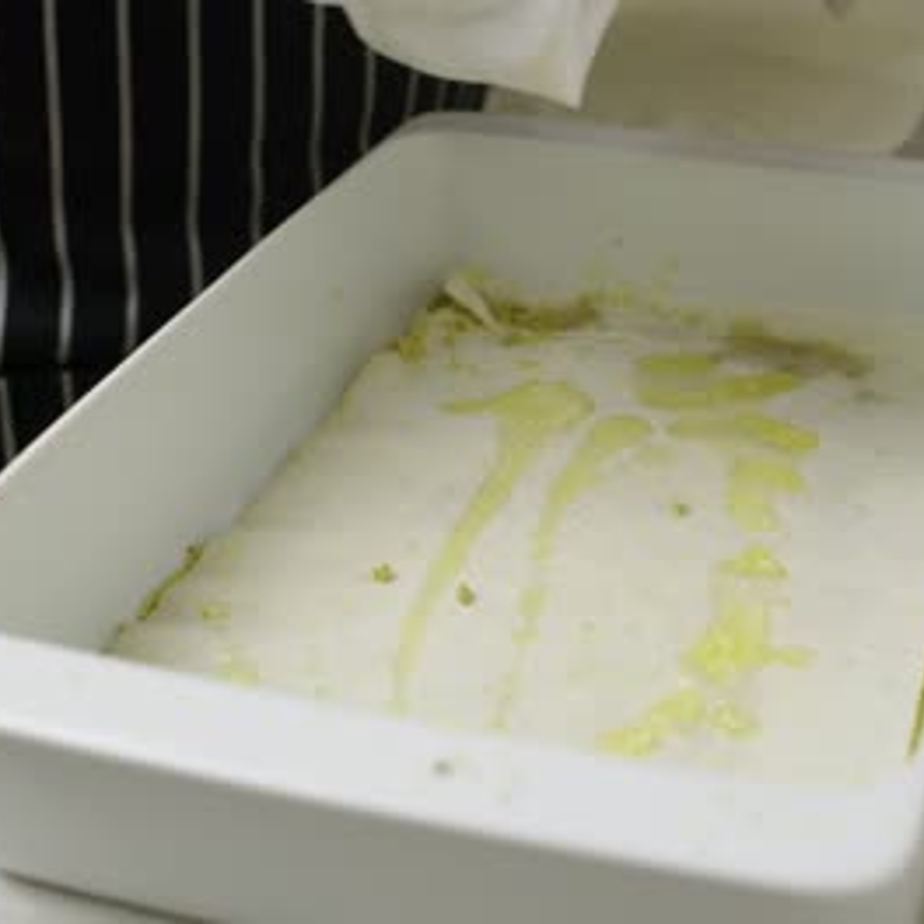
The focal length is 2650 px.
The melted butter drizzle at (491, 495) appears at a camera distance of 82.3 centimeters.
